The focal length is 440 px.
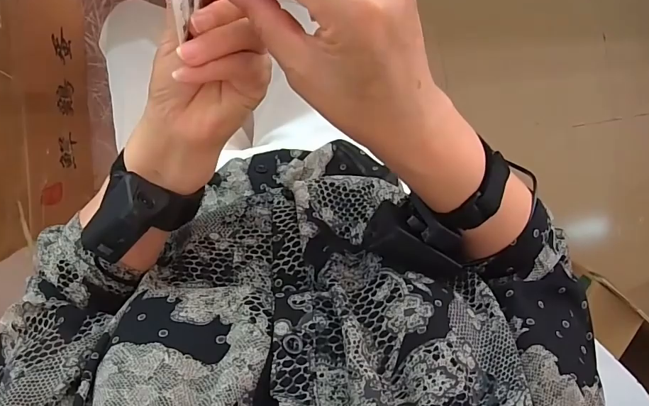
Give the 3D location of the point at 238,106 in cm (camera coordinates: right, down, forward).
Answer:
(-5.0, -5.8, 25.3)

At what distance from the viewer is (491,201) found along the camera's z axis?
0.847ft

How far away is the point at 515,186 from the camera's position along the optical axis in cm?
30.0

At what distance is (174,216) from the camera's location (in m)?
0.29

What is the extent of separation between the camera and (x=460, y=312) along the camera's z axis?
25.6cm

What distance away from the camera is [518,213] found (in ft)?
0.95

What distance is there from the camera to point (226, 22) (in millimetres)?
209

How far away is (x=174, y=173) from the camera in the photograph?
0.28m

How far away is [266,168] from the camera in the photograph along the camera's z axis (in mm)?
409

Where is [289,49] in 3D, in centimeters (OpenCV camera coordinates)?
(-1.4, -7.1, 19.6)

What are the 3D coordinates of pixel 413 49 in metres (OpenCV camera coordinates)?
(0.046, -0.070, 0.196)

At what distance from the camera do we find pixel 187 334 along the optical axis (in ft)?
0.77
